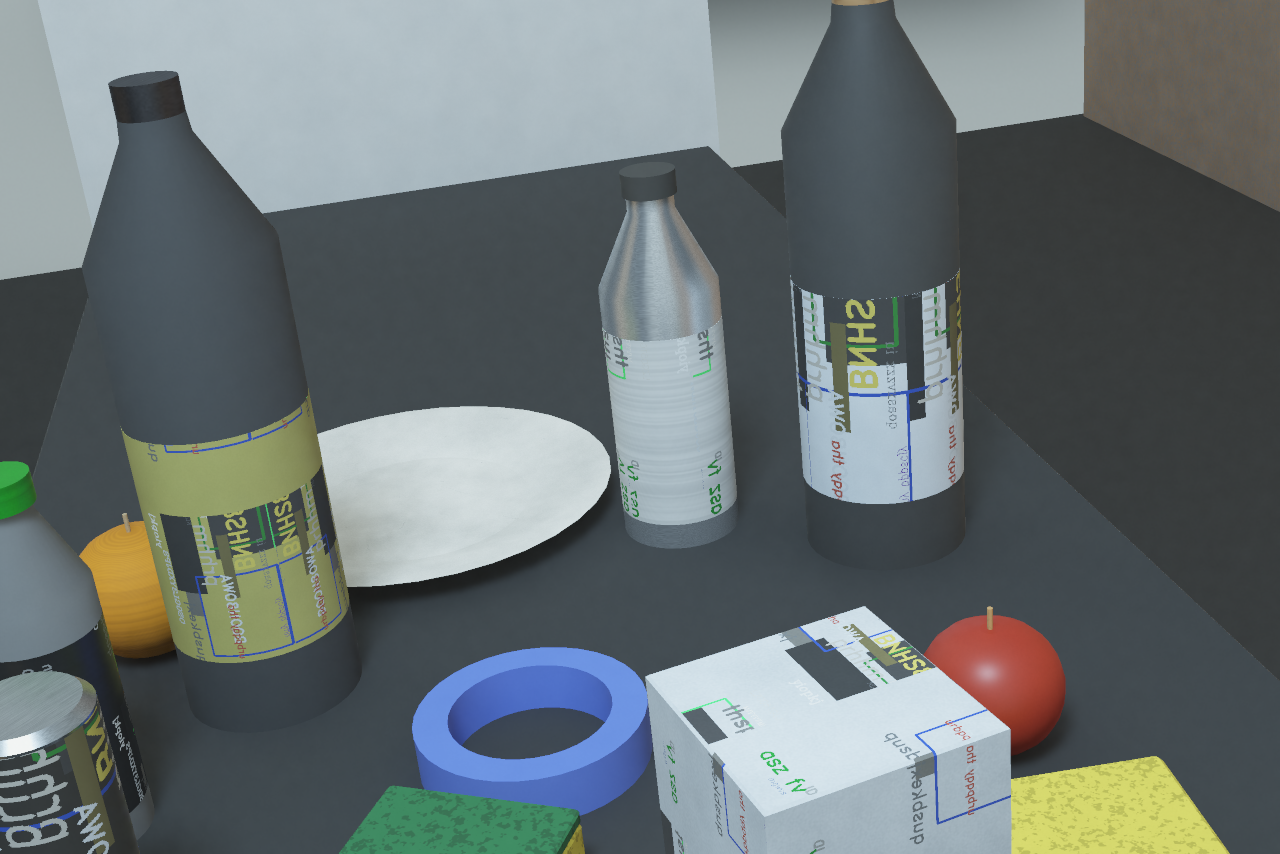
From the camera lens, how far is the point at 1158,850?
24.03 inches

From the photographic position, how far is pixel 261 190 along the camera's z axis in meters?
1.673

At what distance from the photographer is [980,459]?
3.305 ft

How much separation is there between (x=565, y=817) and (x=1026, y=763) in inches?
8.17

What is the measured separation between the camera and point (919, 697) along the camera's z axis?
1.407 ft

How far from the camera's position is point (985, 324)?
374.2cm

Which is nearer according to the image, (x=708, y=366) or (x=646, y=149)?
(x=708, y=366)

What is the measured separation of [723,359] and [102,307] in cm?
33.9

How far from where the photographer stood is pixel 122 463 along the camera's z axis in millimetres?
1132

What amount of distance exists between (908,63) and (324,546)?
0.368m

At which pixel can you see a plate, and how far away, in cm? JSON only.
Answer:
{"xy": [454, 488], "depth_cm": 103.4}

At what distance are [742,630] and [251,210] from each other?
1.054ft

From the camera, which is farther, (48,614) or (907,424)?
(907,424)

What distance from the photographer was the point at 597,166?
1720 millimetres

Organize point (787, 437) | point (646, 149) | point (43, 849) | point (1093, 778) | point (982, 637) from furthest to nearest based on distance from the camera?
point (646, 149) > point (787, 437) > point (982, 637) > point (1093, 778) > point (43, 849)

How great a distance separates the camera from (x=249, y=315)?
741 mm

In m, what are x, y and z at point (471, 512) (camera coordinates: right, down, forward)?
(-0.101, 0.051, 1.001)

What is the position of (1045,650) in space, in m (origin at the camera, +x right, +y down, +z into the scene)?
(0.175, 0.096, 0.718)
